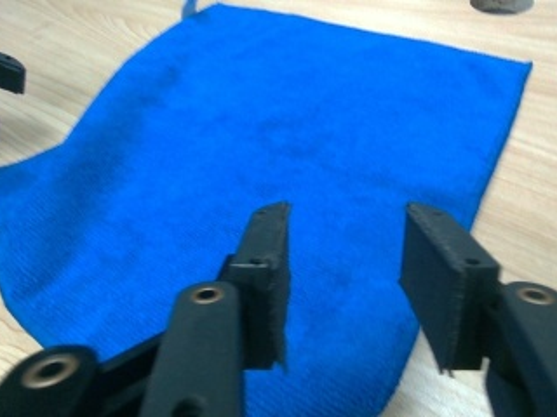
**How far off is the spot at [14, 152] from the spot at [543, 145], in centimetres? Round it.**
34 cm

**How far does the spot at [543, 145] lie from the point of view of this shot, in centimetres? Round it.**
20 cm

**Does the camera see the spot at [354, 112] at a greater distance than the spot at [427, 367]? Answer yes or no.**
yes

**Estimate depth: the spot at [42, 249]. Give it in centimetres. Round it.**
21 cm

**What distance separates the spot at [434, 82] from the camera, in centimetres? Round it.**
25 cm

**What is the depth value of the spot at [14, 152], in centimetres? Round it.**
28 cm

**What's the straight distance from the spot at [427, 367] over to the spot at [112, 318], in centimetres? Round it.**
14 cm

